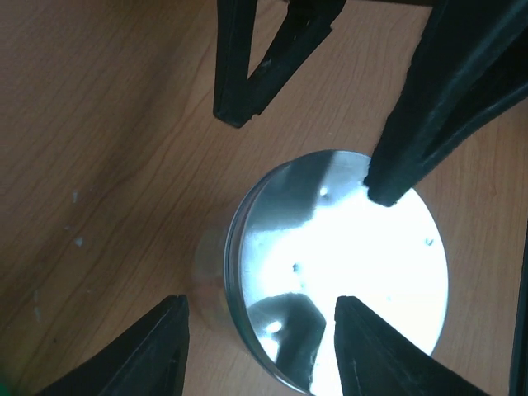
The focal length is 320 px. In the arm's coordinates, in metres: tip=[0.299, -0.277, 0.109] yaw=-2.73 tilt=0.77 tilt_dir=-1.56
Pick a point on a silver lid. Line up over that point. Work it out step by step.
Silver lid: at (310, 242)
Going straight down, the gripper lands at: (263, 315)
Offset right in the picture: about 0.016 m
Offset up in the picture: about 0.022 m
Picture right, in the arm's axes = (cos(yaw), sin(yaw)) = (cos(-2.73), sin(-2.73)) = (-0.916, -0.400)
Picture up, in the arm's axes = (-sin(yaw), cos(yaw)) = (0.400, -0.916)
Move = offset right * picture right + offset up * picture up = 0.016 * (-0.916, -0.400) + 0.022 * (0.400, -0.916) = (-0.006, -0.027) m
Goal = tip + move = (0.299, -0.277) + (-0.006, -0.027) = (0.293, -0.304) m
Distance to move = sqrt((-0.006)^2 + (-0.027)^2) = 0.028 m
Lined up before moving (within 0.02 m)? 0.028 >= 0.02, so no
